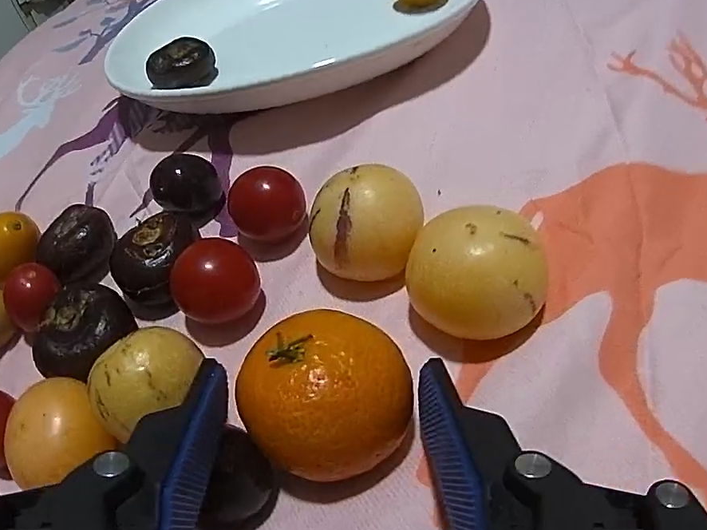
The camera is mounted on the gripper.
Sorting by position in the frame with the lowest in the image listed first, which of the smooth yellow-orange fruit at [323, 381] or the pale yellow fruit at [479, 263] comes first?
the smooth yellow-orange fruit
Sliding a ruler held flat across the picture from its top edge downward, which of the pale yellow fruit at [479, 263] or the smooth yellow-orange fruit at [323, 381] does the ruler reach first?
the pale yellow fruit
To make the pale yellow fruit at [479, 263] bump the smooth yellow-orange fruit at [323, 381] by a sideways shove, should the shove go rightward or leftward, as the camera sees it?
leftward
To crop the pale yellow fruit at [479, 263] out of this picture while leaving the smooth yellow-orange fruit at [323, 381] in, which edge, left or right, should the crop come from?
right
